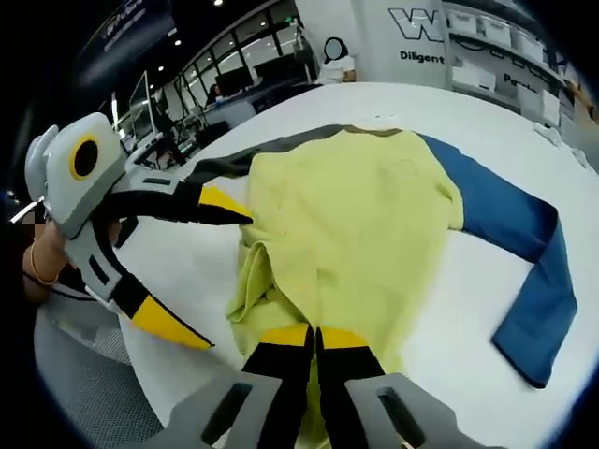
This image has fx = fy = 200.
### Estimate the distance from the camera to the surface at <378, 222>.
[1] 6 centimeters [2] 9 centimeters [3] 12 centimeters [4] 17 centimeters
4

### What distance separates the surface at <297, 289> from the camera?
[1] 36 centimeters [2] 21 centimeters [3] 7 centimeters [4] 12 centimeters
4

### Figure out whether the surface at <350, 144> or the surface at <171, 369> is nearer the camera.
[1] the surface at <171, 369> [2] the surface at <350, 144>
1

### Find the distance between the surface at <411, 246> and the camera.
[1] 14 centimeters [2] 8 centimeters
1

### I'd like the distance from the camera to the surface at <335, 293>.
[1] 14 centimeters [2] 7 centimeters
1

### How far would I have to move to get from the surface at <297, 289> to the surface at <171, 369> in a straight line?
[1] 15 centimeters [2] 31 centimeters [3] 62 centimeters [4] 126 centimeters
1

